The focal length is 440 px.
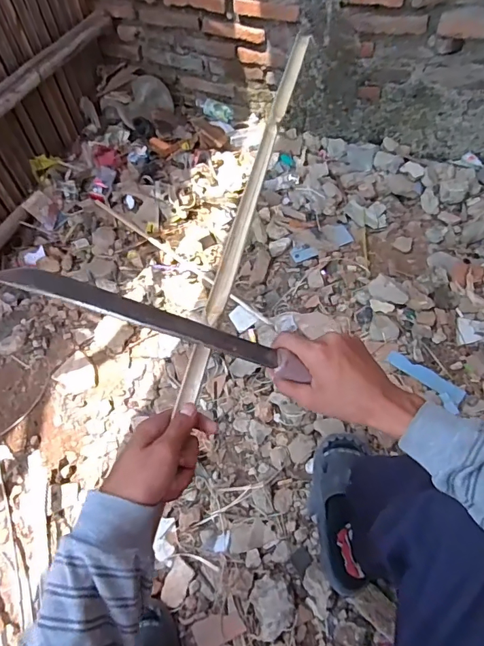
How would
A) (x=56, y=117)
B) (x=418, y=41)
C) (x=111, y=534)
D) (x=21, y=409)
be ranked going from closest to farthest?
(x=111, y=534), (x=21, y=409), (x=418, y=41), (x=56, y=117)

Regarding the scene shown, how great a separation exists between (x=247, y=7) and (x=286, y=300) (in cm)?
93.0

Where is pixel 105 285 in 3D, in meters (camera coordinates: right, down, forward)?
(-0.408, -0.110, 1.308)

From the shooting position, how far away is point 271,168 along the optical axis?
155.5cm

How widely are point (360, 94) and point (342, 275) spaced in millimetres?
655

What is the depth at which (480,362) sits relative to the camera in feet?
3.734

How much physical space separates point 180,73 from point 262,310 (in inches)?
41.13

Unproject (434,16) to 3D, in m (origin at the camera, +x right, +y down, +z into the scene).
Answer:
(0.555, -0.883, 1.265)

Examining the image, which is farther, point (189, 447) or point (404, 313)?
point (404, 313)

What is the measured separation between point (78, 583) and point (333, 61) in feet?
5.090

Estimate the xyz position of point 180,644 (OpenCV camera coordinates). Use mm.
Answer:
(-119, 621, 848)

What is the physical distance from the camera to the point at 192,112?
5.428 feet

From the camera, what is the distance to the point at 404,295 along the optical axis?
3.998ft

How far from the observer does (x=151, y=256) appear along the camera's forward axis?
135.8 cm

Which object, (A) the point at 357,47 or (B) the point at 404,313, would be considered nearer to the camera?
(B) the point at 404,313

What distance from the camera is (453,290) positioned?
1.228m

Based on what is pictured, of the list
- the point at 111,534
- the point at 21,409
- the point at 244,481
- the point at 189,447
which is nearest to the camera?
the point at 111,534

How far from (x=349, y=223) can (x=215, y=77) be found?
752mm

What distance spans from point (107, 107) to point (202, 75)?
37.3 cm

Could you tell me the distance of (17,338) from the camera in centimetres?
123.9

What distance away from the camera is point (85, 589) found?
1.110 ft

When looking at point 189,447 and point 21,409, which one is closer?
point 189,447

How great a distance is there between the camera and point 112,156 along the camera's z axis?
1532 millimetres
